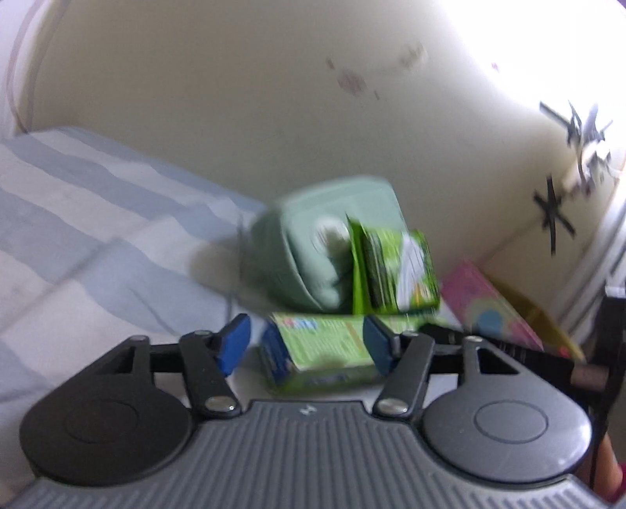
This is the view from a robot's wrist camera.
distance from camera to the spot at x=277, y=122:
350 mm.
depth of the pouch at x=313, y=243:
197 mm.
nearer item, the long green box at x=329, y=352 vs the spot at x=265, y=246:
The long green box at x=329, y=352.
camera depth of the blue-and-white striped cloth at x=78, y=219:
168 mm.
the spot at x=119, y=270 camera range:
153 mm.
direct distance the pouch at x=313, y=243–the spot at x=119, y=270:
128 mm.
